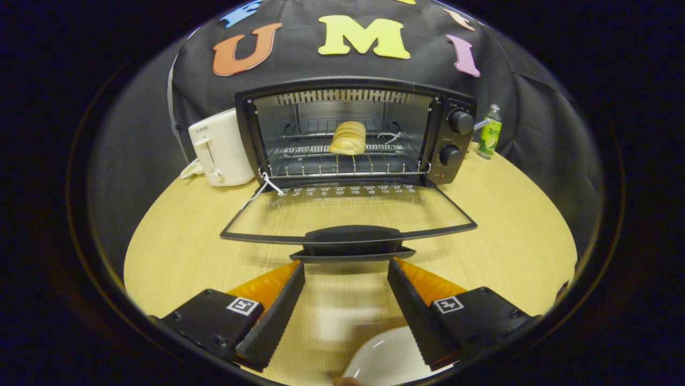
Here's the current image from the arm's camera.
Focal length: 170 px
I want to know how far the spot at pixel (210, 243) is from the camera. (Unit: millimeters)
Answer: 170 millimeters
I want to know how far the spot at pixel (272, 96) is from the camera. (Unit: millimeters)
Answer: 154 millimeters
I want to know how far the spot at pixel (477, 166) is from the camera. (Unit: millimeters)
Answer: 356 millimeters
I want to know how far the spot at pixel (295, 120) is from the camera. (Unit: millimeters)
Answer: 346 millimeters
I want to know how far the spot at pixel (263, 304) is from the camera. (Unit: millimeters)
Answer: 71 millimeters
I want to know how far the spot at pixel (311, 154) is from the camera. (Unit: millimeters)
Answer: 281 millimeters
